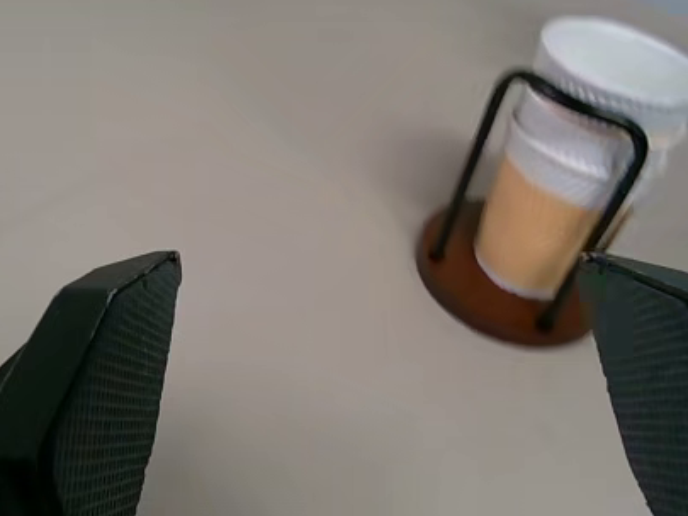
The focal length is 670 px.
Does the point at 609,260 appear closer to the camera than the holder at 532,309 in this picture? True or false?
True.
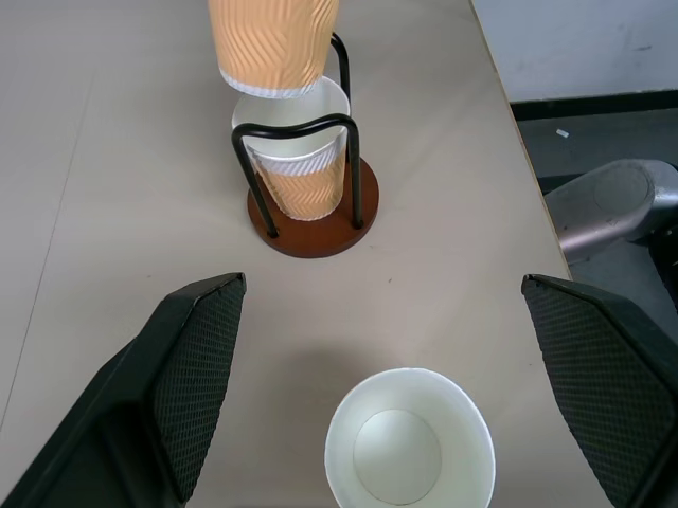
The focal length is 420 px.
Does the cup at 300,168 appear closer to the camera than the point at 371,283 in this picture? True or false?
True.
